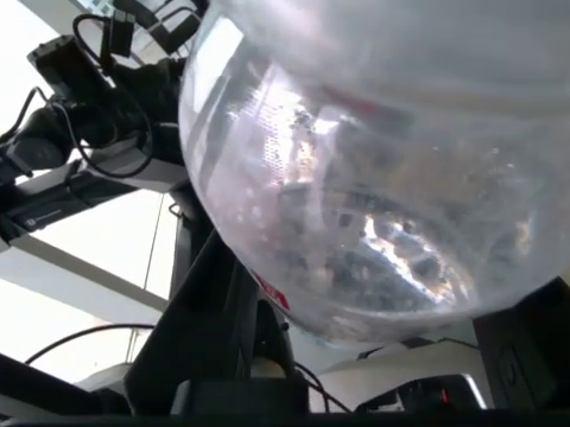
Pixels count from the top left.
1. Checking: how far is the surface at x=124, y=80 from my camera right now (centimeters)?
44.3 centimeters.
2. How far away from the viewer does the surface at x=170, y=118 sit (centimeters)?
45.3 centimeters.
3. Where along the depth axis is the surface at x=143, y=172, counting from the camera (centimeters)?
47.2 centimeters.
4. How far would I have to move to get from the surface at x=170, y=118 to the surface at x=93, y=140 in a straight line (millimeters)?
92 millimeters.
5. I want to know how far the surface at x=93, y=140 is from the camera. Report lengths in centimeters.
46.0 centimeters.
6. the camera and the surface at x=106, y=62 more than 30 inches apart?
No.
